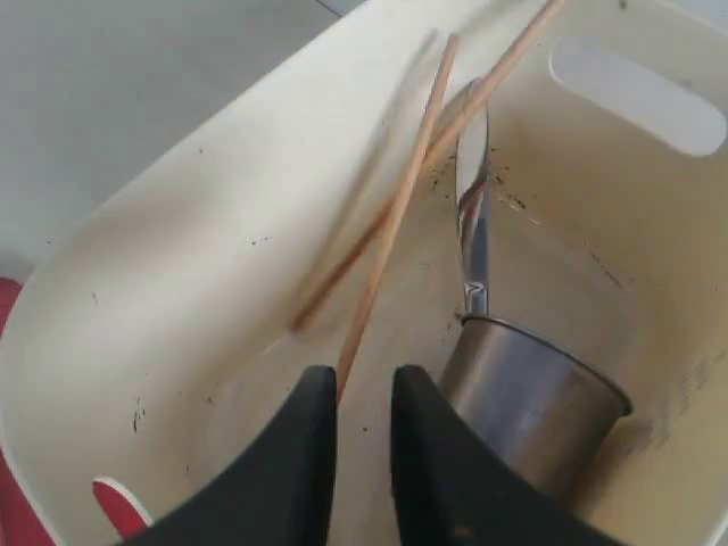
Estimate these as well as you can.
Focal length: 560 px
The camera is separated from the spot at pixel (264, 306) by 276 millimetres.
The distance from the camera to the spot at pixel (337, 155) is 246 millimetres.
Given the spot at pixel (594, 171) and the spot at pixel (598, 520), the farther one from the lens is the spot at pixel (594, 171).
The spot at pixel (59, 251) sits 165 millimetres from the camera.
The z-distance from the camera to the spot at pixel (456, 338) is 290 millimetres.
In this image, the depth of the spot at pixel (553, 129) is roughly 268 millimetres.
